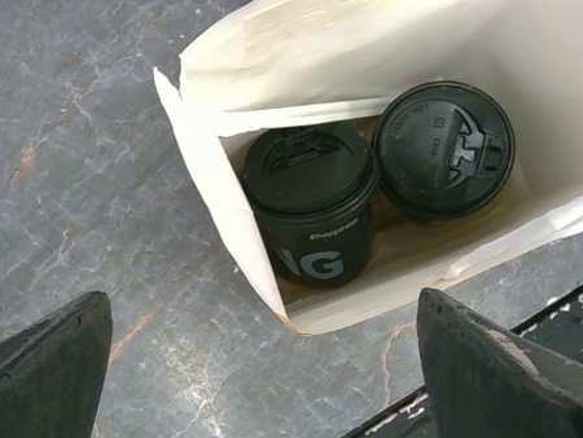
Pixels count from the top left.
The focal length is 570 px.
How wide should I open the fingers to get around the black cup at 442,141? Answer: approximately 82 mm
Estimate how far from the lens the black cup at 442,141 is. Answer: approximately 356 mm
